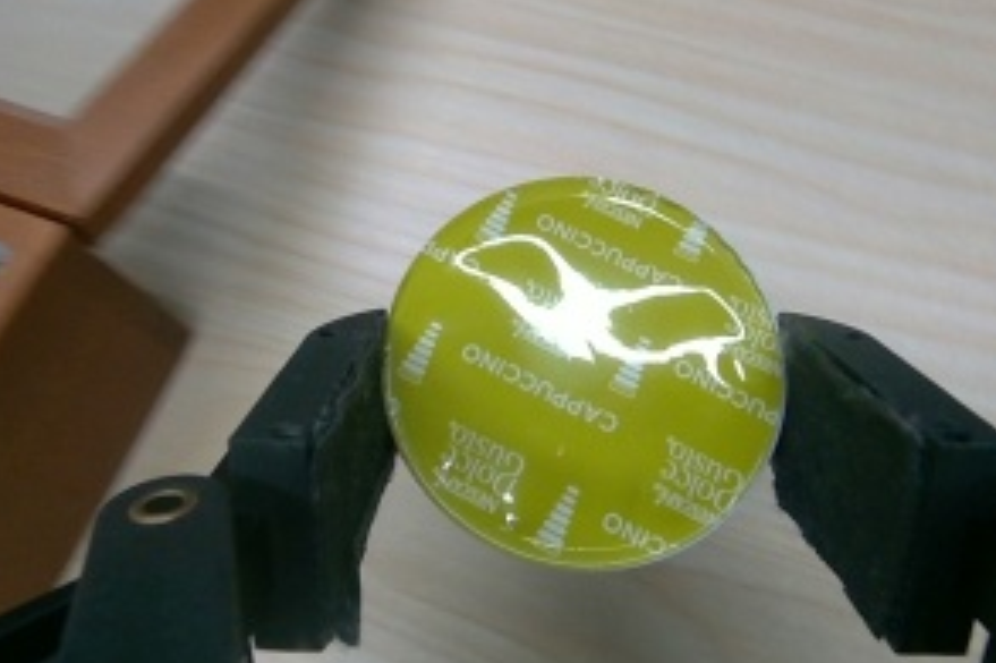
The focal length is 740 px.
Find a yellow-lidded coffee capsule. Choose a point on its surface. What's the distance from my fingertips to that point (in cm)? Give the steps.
Where the fingertips would meet: at (573, 358), depth ≈ 11.2 cm
Yellow-lidded coffee capsule: at (589, 385), depth ≈ 8.3 cm
Forward = object depth − fingertip depth = 8.3 − 11.2 = -2.9 cm
Right of the fingertips ≈ 0.0 cm
Down from the fingertips ≈ 0.1 cm
Straight-line distance = √(forward² + right² + down²) = √((-2.9)² + 0.0² + 0.1²) = 2.9 cm
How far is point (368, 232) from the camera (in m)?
0.183
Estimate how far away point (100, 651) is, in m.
0.049
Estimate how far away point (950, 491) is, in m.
0.066
